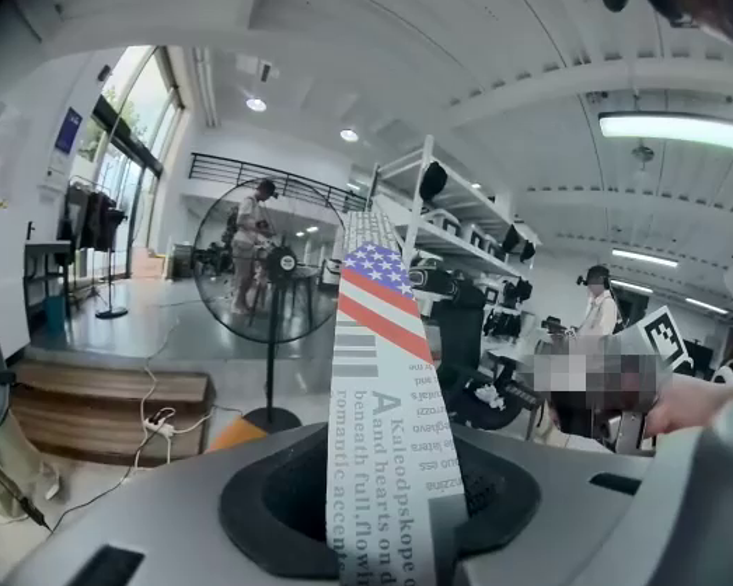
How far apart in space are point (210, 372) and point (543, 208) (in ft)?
15.642

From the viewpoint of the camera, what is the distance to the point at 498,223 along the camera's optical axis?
1.787 m

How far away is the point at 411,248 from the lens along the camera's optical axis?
3.994 feet

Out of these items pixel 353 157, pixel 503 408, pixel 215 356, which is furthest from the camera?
pixel 353 157

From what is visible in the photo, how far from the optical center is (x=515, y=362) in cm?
124.2

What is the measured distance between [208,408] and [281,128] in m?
7.584

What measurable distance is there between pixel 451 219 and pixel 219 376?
2.135 meters

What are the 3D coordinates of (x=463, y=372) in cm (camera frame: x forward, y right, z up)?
(98.4, 50.2, -40.7)

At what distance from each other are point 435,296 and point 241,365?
1.491 meters

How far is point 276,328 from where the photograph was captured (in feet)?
3.391

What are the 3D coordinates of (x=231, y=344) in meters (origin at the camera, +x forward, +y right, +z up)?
(1.638, -1.169, -0.420)

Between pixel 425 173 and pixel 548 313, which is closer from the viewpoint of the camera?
pixel 425 173

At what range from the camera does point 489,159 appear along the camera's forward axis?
7.198ft

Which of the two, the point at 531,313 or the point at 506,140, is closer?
the point at 506,140

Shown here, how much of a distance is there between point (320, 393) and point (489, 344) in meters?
1.676

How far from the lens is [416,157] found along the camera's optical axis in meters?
1.264

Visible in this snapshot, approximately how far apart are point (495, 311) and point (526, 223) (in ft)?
9.607

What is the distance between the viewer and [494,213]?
1.629 metres

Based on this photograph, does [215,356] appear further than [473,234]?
No

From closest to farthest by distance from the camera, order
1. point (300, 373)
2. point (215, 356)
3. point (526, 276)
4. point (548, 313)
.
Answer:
point (215, 356)
point (300, 373)
point (526, 276)
point (548, 313)

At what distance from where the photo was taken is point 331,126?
536.5 centimetres

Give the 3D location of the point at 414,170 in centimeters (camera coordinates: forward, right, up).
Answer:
(136.6, 32.1, 86.2)

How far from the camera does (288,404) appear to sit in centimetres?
146.6
